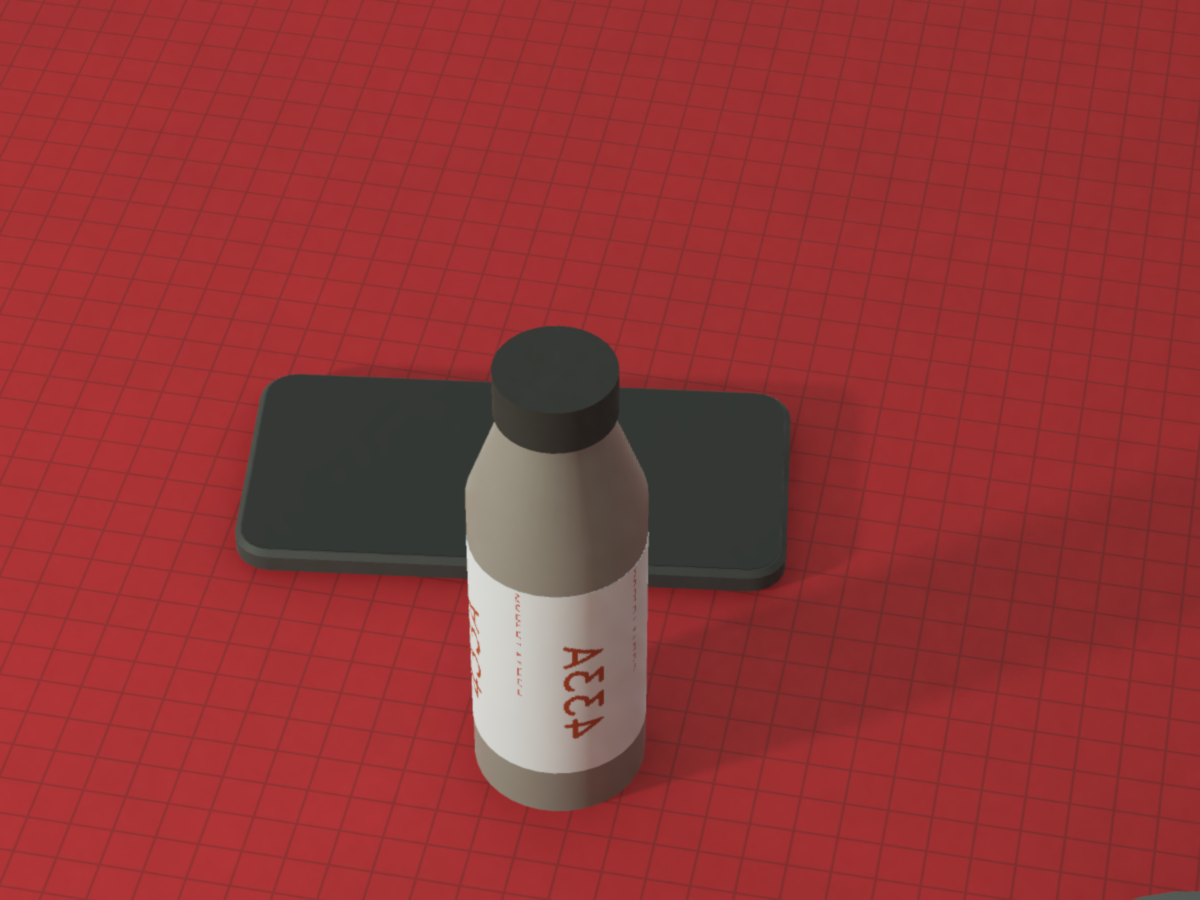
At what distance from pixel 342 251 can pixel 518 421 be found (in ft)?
0.824

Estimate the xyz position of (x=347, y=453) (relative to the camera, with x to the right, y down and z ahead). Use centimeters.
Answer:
(-7.1, 0.1, 96.5)

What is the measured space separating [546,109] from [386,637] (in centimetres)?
22.8

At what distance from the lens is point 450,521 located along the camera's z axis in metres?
0.946

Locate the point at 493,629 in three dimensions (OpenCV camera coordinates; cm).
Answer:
(-2.6, 4.4, 84.5)

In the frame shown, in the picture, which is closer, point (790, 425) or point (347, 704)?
point (347, 704)

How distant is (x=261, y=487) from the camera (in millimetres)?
956

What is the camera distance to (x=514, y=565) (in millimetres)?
824

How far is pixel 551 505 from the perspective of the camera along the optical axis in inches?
31.99

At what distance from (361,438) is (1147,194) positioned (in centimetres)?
26.1

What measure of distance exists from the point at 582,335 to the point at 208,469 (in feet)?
0.634

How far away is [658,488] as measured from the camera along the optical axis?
0.955 meters

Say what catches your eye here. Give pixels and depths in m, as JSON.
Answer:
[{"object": "bottle", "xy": [557, 577], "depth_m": 0.823}]

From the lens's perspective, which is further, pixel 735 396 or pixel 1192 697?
pixel 735 396

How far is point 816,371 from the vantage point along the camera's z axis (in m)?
1.001

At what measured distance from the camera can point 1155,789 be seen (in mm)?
889

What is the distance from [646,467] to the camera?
961 mm
